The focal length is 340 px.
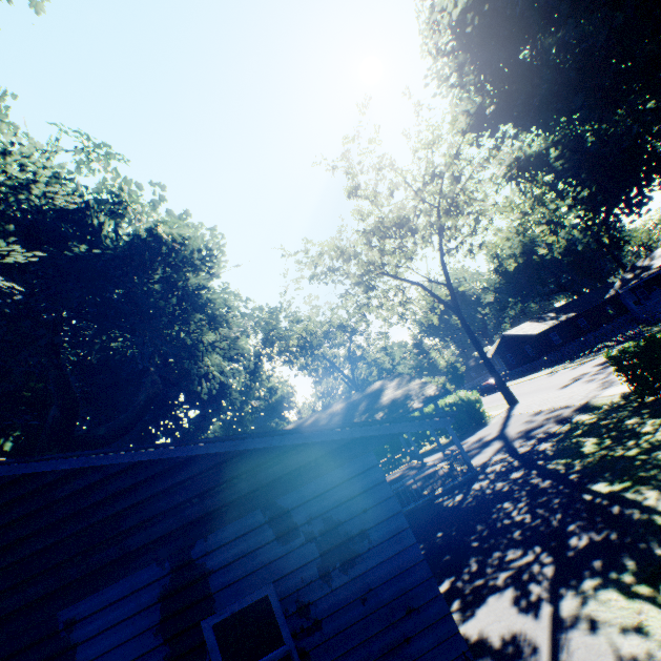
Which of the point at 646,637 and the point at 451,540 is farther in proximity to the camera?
the point at 451,540

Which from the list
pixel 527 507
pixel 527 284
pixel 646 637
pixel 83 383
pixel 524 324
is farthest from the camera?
pixel 527 284

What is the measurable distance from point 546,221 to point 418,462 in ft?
171

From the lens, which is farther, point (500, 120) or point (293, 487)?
point (500, 120)

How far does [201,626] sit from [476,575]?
6.11 metres

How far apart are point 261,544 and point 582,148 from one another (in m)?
35.2

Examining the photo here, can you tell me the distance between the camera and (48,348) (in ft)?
51.0

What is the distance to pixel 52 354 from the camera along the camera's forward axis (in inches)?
600

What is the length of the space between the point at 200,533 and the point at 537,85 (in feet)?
99.2

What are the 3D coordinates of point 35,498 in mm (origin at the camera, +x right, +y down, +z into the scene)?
(-4368, 2487, 4933)

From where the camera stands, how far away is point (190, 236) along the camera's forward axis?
1852 cm

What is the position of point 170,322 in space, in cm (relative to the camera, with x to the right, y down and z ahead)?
(-858, -44, 1796)

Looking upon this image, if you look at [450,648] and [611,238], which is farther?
[611,238]

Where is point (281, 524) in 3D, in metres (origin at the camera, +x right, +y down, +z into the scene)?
(-0.73, 2.86, 4.93)

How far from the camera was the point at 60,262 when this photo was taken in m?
15.9

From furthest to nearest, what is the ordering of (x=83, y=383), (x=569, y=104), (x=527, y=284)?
1. (x=527, y=284)
2. (x=569, y=104)
3. (x=83, y=383)

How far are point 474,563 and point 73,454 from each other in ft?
28.7

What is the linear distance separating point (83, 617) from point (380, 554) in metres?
4.11

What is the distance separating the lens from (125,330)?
15.2m

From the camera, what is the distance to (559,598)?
5829 mm

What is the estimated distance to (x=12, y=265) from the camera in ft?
42.6

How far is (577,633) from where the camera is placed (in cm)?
503

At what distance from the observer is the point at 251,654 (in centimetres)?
877
